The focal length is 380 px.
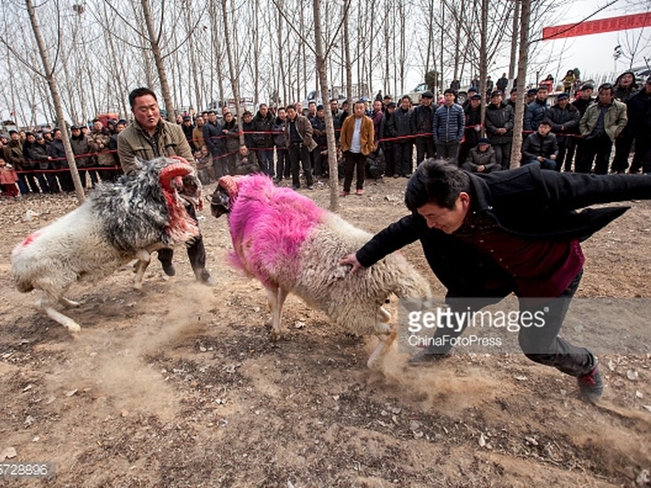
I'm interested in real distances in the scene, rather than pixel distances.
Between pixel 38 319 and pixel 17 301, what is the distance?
711mm

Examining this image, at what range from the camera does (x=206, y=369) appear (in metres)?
3.19

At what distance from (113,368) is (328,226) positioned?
2.15 m

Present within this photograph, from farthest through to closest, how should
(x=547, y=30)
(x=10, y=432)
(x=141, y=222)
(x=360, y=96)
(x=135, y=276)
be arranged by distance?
1. (x=360, y=96)
2. (x=547, y=30)
3. (x=135, y=276)
4. (x=141, y=222)
5. (x=10, y=432)

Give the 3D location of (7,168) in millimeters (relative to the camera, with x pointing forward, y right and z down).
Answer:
(10774, -8774, -2085)

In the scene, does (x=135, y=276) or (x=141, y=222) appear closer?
(x=141, y=222)

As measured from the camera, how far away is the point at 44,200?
34.0ft

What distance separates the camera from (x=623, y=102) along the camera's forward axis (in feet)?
25.3

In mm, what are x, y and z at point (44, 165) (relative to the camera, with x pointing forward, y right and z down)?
(10990, -7924, -2237)

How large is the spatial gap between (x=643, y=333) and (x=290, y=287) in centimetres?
309

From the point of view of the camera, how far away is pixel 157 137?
13.8ft

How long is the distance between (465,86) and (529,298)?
24.4m

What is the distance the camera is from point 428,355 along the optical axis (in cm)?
313

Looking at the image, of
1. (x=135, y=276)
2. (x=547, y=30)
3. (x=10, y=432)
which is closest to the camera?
(x=10, y=432)

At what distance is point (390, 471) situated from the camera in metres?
2.20

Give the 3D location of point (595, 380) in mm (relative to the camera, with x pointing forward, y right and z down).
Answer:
(2508, 1825, 924)

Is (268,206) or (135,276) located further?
(135,276)

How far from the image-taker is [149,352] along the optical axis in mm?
3440

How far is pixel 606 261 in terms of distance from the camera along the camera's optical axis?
4560mm

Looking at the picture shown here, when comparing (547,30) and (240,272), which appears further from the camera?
(547,30)

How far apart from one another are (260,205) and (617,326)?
3383 mm

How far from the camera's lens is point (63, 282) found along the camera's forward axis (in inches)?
141

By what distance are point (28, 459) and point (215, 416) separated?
111 centimetres
